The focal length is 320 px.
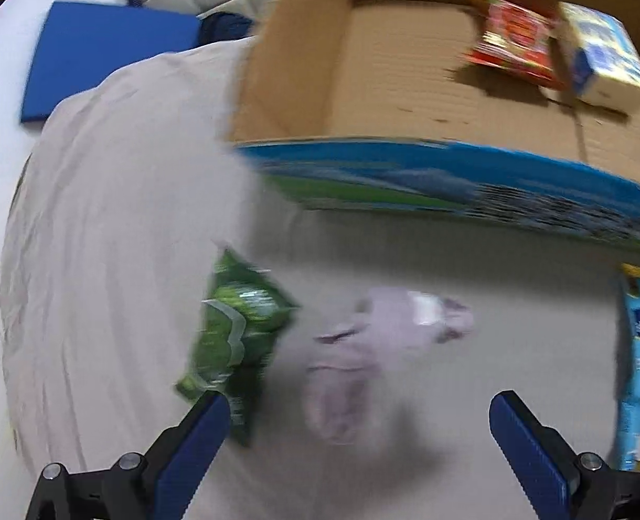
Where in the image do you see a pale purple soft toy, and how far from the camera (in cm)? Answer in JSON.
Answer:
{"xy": [355, 356], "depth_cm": 18.9}

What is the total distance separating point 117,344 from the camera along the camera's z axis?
0.829 ft

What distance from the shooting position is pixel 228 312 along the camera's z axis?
19.2cm

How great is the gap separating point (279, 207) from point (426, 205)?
0.10m

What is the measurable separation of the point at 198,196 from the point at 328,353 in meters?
0.16

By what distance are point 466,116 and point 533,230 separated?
0.305ft

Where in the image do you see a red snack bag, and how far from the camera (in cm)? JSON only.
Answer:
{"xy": [513, 42], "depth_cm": 16.6}

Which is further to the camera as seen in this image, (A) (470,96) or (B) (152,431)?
(B) (152,431)

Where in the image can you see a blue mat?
[93,58]

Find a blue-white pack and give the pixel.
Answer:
[605, 58]

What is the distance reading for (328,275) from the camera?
8.22 inches

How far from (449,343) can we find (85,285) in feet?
1.15

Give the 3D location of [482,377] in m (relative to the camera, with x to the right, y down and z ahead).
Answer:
(0.100, 0.071, 0.170)

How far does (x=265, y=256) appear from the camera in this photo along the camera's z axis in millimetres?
224

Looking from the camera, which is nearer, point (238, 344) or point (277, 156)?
point (277, 156)

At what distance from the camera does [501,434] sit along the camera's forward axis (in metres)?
0.08

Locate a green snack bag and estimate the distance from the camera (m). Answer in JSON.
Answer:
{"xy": [234, 331], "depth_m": 0.188}

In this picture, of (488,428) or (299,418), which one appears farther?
(299,418)

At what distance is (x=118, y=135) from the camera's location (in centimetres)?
30.9

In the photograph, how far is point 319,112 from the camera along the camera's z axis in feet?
0.66

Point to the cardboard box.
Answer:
(460, 174)

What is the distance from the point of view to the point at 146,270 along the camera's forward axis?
254 millimetres

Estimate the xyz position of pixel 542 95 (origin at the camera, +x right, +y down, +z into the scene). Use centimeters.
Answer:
(16.5, -13.6, 18.1)
